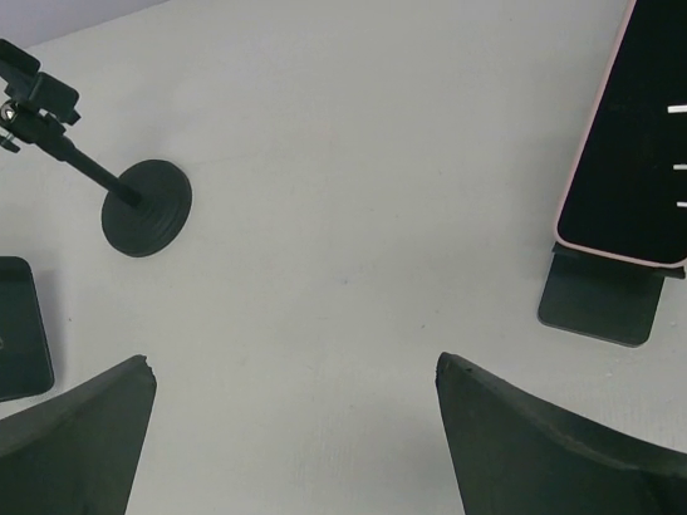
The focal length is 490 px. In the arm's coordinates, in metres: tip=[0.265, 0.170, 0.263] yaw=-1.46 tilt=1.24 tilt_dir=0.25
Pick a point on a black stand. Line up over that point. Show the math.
Black stand: pixel (148, 201)
Going straight down, the gripper lands at: (426, 431)
Offset right in the picture ≈ -0.266 m
Offset up in the picture ≈ 0.247 m
Picture right, in the arm's axes = (cos(yaw), sin(yaw)) = (cos(-1.46), sin(-1.46)) = (0.111, -0.994)
Picture up, in the arm's axes = (-sin(yaw), cos(yaw)) = (0.994, 0.111)
Move = offset right × picture right + offset up × picture up = -0.266 × (0.111, -0.994) + 0.247 × (0.994, 0.111) = (0.216, 0.292) m
Goal = tip + move = (0.265, 0.170) + (0.216, 0.292) = (0.481, 0.462) m
Distance to move = √(0.216² + 0.292²) = 0.363 m
Already lined up (within 0.02 m)? 0.363 ≥ 0.02, so no
